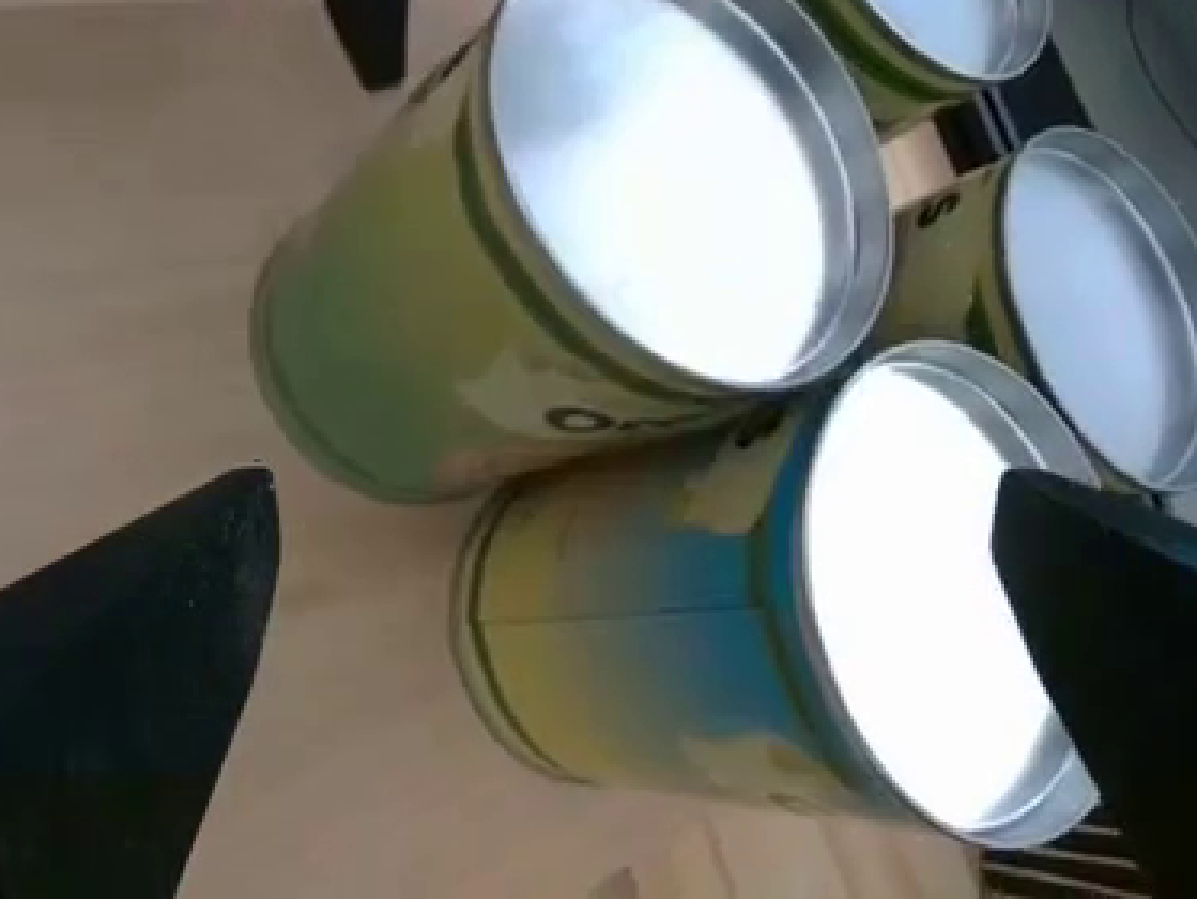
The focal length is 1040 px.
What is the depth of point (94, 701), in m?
0.072
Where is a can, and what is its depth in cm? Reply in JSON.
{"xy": [585, 261], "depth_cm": 12.8}
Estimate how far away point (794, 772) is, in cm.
14.1
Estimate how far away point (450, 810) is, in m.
0.194
